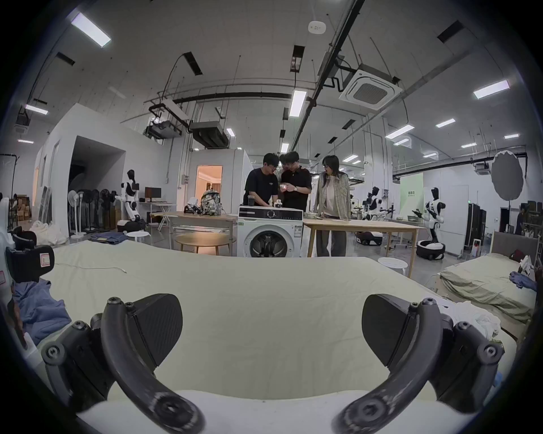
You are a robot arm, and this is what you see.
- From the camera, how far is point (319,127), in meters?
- roughly 7.450 meters
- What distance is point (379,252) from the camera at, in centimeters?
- roughly 315.5 centimeters
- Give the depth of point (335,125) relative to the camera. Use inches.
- roughly 277.4 inches
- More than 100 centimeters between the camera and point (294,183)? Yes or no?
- yes
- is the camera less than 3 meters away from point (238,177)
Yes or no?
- no
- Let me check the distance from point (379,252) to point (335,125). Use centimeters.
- roughly 683.6 centimeters
